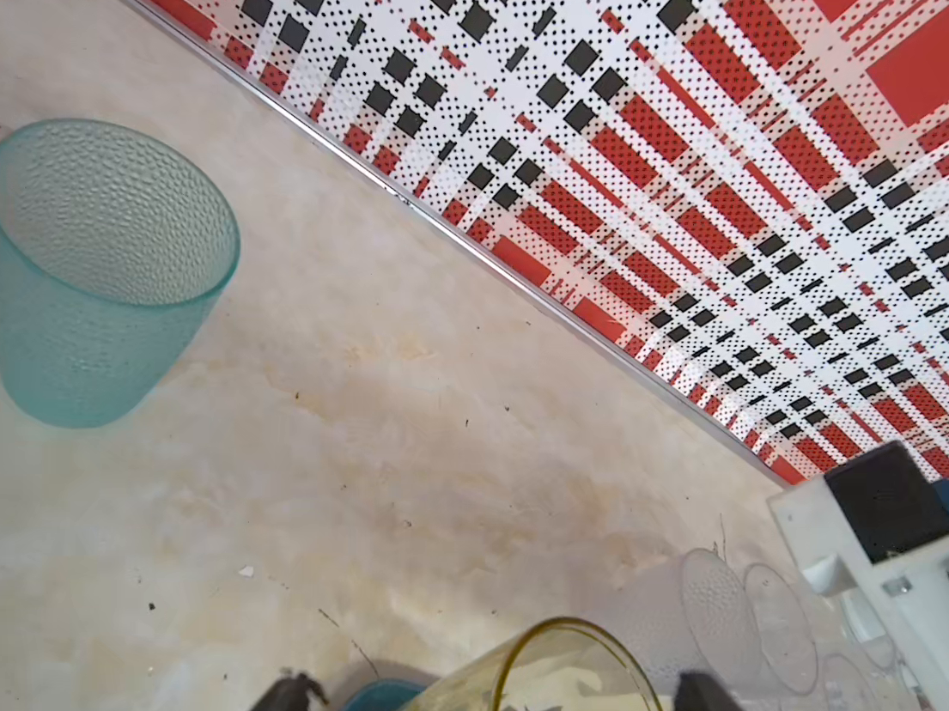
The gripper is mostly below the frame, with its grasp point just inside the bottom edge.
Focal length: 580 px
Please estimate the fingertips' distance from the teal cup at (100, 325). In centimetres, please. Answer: My estimate: 18.2 cm.
